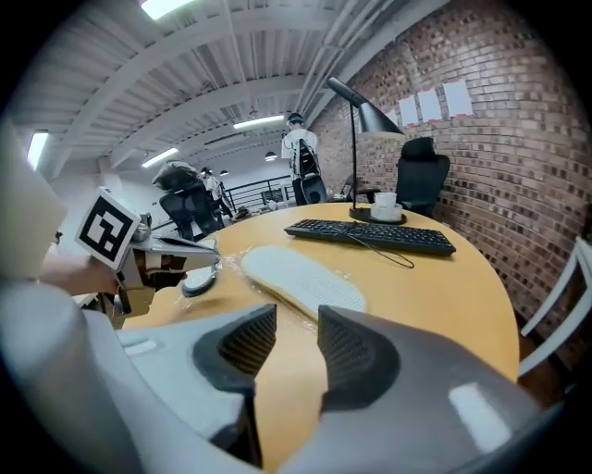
foreground pick, the point at [369, 123] vs the point at [336, 187] = the point at [369, 123]
the point at [355, 289] depth value = 192mm
the point at [243, 157] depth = 4230mm
point-to-point distance the point at [336, 187]–the point at [397, 265] = 3332mm
spatial distance the point at [243, 157] to the point at [413, 206] = 5063mm
distant one of the point at [413, 206], the point at [397, 265] = the point at [413, 206]
the point at [193, 240] z distance from camera = 1372mm
